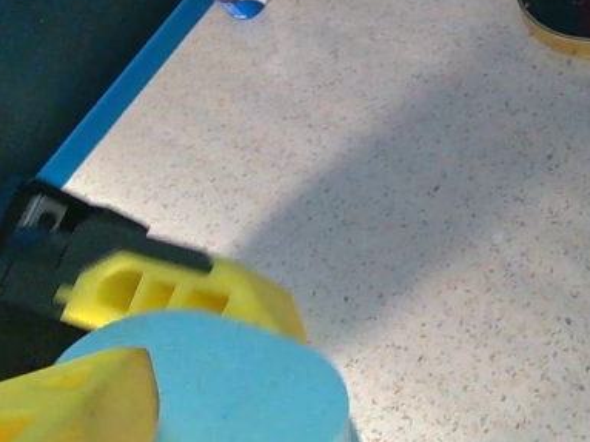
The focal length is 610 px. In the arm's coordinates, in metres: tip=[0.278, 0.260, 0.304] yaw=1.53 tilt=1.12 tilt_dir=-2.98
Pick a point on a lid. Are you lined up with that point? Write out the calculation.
Lid: pixel (238, 410)
Going straight down, the gripper lands: below the picture
Gap right in the picture ~ -0.034 m
Gap up in the picture ~ 0.002 m
Picture right, in the arm's axes = (cos(yaw), sin(yaw)) = (cos(1.53), sin(1.53)) = (0.041, 0.999)
Picture up, in the arm's axes = (-sin(yaw), cos(yaw)) = (-0.999, 0.041)
Move = gap right * picture right + gap up * picture up = -0.034 * (0.041, 0.999) + 0.002 * (-0.999, 0.041) = (-0.003, -0.034) m
New position = tip + move = (0.278, 0.260) + (-0.003, -0.034) = (0.275, 0.226) m
Length of the move = sqrt((-0.003)**2 + (-0.034)**2) = 0.034 m
Lined up (within 0.02 m)? 0.034 >= 0.02, so no
